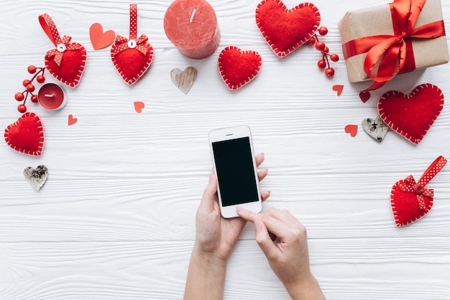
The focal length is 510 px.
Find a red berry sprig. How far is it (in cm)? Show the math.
Position in the image: (324, 52)
Edge pixels: (318, 29), (331, 76)
Size in pixels = sqrt((331 - 318)^2 + (76 - 29)^2) = 49 px
Actual size: about 6.9 cm
Depth = focal length * actual size / size in pixels = 510 * 6.9 / 49 = 71.8 cm
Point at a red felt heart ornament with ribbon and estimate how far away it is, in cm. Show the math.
Position in the image: (131, 52)
Edge pixels: (130, 84), (134, 4)
Size in pixels = sqrt((134 - 130)^2 + (84 - 4)^2) = 80 px
Actual size: about 11.5 cm
Depth = focal length * actual size / size in pixels = 510 * 11.5 / 80 = 73.3 cm
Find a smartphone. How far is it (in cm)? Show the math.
Position in the image: (235, 170)
Edge pixels: (228, 127), (238, 216)
Size in pixels = sqrt((238 - 228)^2 + (216 - 127)^2) = 90 px
Actual size: about 12.2 cm
Depth = focal length * actual size / size in pixels = 510 * 12.2 / 90 = 69.1 cm
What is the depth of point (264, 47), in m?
0.74
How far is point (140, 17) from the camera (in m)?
0.75
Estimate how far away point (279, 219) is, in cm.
69.0
